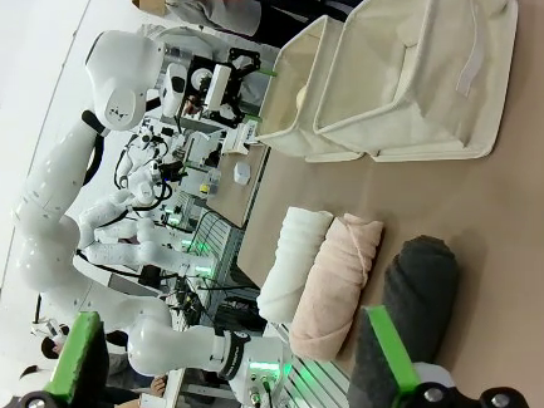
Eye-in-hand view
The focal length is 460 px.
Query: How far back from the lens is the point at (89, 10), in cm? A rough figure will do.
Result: approx. 474 cm
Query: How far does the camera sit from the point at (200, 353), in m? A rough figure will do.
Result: approx. 1.06 m
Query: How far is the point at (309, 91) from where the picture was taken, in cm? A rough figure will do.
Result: approx. 73 cm
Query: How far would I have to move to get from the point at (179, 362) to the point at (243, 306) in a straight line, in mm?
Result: approx. 1192 mm
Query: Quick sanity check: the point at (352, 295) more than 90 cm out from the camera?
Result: no
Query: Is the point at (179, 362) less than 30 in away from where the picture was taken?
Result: no
